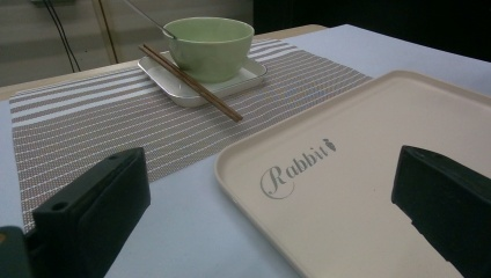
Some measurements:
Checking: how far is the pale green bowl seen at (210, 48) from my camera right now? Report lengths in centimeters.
29.4 cm.

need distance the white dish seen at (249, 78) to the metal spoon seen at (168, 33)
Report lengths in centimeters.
12.5 cm.

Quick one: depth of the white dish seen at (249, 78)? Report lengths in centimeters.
36.8 cm.

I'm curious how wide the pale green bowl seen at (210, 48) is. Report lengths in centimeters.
9.8 cm.

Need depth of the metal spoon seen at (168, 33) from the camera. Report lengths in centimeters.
31.0 cm.

